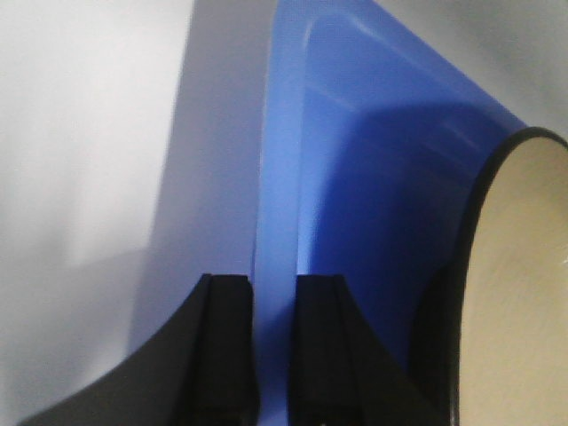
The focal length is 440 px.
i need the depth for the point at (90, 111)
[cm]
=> about 15.3 centimetres
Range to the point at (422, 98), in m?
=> about 0.208 metres
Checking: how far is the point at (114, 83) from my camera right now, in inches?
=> about 6.3 inches
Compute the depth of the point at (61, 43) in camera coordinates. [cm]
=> about 15.1 centimetres
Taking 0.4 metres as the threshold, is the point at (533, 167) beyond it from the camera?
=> no
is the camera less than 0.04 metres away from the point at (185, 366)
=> no
